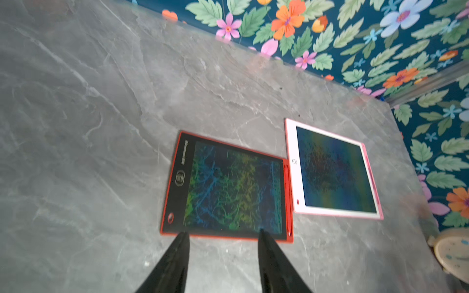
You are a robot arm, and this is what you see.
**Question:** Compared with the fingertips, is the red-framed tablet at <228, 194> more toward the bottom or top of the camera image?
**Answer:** The red-framed tablet at <228, 194> is nearer the top of the camera image than the fingertips.

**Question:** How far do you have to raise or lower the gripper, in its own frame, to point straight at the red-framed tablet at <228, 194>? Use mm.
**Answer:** Move 97 mm down.

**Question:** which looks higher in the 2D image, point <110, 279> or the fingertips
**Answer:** The fingertips are higher in the 2D image.

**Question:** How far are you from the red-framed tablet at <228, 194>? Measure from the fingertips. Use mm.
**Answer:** About 172 mm straight-line.

